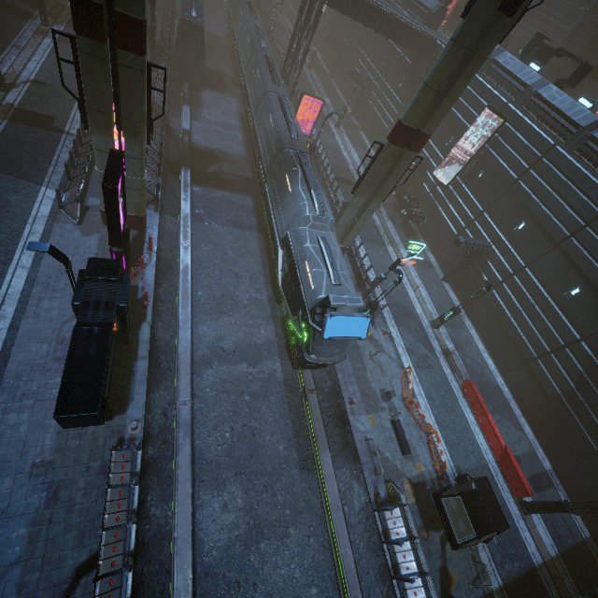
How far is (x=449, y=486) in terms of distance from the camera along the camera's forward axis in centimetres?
1435

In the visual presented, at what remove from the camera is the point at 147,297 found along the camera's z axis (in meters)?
15.3

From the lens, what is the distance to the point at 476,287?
25625 mm

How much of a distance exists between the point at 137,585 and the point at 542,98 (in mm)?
36043

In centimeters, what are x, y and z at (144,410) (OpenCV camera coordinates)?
(-662, 478, 1280)

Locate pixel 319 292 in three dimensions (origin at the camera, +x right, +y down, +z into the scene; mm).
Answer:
(1135, -343, 16891)

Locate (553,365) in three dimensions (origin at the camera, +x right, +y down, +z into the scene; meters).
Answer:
(17.16, 4.50, 20.16)

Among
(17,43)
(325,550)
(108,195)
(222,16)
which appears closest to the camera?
(108,195)

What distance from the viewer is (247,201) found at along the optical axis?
25.1 metres

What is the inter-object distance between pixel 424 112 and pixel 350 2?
20.9 meters

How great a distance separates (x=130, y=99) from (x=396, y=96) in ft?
111

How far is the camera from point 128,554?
10.1 metres

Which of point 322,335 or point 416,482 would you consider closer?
point 322,335

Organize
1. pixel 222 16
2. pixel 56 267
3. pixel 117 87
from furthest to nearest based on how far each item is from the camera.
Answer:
pixel 222 16, pixel 56 267, pixel 117 87

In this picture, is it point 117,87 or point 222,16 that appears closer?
point 117,87

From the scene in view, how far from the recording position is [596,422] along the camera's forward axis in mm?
18047

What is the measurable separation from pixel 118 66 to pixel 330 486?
65.2 feet

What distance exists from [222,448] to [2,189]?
17.9 meters

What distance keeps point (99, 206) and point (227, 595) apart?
796 inches

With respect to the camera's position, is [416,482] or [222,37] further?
[222,37]

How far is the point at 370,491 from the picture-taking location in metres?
14.5

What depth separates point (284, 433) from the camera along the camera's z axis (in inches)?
615

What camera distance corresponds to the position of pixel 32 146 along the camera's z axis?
1836 centimetres
